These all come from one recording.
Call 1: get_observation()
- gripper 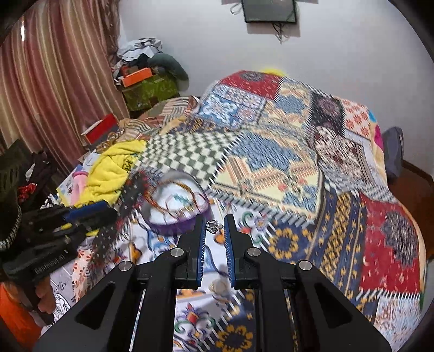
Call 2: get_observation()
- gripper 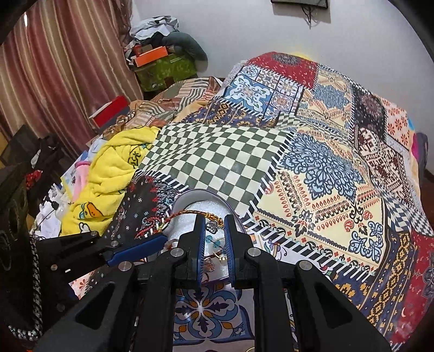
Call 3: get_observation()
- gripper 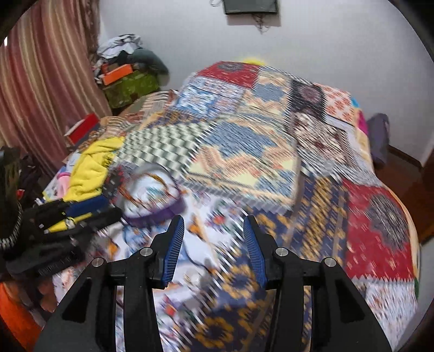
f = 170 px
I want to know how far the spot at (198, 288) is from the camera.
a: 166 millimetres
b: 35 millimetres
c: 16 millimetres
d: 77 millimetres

a

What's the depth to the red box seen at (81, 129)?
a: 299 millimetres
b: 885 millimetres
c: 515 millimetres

b

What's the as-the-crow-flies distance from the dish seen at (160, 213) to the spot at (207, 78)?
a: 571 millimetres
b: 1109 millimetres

a

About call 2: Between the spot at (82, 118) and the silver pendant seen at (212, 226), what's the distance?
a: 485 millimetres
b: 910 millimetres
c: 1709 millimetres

c

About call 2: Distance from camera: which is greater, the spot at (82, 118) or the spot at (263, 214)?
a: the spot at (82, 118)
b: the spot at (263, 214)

a

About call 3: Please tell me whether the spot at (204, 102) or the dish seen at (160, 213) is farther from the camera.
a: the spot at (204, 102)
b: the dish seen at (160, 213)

a

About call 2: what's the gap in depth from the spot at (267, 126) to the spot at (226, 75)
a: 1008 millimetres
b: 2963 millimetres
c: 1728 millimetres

a

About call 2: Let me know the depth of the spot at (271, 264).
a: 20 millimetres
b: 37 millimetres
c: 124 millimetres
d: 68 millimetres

d

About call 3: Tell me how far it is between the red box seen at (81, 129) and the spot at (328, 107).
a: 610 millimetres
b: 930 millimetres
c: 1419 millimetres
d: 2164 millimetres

c

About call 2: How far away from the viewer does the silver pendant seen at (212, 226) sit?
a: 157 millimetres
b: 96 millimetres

a

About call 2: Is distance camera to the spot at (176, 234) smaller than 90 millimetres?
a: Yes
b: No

b

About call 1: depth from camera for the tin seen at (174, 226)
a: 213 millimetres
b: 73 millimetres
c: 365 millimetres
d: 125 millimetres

a

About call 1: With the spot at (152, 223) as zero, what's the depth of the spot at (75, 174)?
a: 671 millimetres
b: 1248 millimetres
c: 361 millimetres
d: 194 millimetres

c

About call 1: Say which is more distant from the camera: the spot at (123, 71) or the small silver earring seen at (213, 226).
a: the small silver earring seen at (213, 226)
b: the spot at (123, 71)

b

